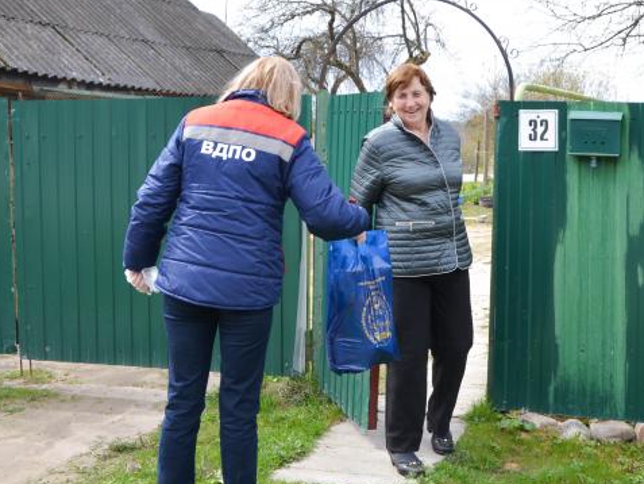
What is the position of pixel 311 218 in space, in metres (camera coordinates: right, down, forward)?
(-0.04, -0.08, 3.21)

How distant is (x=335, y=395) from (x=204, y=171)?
243 centimetres

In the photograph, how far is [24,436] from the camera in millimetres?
5195

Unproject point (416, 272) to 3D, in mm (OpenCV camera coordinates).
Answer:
(424, 136, 4185)

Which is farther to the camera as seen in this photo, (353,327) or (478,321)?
(478,321)

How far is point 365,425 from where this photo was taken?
4.79m

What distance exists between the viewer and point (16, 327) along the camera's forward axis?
639 cm

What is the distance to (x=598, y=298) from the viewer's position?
4650 mm

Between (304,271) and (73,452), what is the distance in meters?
1.64

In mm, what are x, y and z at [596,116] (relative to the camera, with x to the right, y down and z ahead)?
(1335, -609, 4514)

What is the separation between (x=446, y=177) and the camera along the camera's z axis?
422 cm

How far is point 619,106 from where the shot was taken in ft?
14.9

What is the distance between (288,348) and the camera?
5.67 m

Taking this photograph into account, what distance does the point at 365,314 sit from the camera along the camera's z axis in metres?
4.02

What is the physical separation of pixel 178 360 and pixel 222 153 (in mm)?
717

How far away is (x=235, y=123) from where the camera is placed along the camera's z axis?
316cm

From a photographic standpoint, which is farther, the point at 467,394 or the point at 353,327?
the point at 467,394

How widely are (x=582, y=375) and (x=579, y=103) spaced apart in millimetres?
1374

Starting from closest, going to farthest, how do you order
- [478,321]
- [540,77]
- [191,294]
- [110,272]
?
[191,294], [110,272], [478,321], [540,77]

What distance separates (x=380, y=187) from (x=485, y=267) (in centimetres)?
998

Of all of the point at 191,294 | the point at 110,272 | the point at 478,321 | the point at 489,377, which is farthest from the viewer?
the point at 478,321

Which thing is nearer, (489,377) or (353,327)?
(353,327)

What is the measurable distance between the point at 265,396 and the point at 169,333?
231 cm
